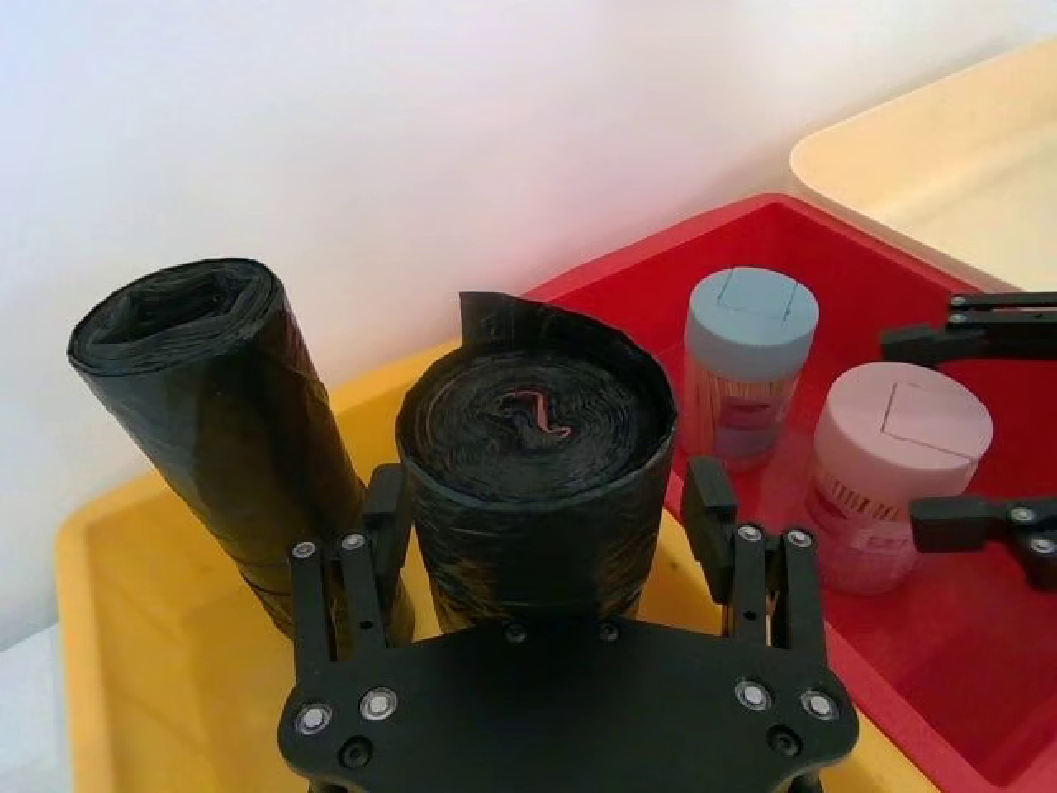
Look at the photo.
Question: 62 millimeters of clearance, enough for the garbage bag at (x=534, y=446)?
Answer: Yes.

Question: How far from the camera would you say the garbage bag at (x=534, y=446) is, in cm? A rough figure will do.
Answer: ~11 centimeters.

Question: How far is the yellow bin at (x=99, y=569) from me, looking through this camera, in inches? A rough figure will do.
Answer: ~9 inches.

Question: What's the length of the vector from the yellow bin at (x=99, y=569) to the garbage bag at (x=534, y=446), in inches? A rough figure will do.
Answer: ~7 inches.

